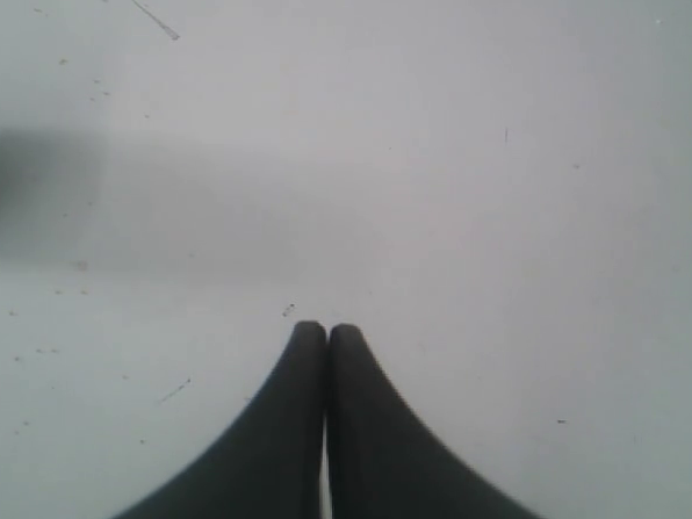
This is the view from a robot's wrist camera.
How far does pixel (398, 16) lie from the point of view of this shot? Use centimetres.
38.1 centimetres
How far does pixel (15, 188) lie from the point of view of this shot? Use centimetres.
31.5 centimetres
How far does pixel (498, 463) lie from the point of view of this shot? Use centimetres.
28.6 centimetres
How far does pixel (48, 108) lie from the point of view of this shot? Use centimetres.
33.5 centimetres
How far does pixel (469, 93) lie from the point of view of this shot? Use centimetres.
36.3 centimetres
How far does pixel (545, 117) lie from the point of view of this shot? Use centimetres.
36.0 centimetres
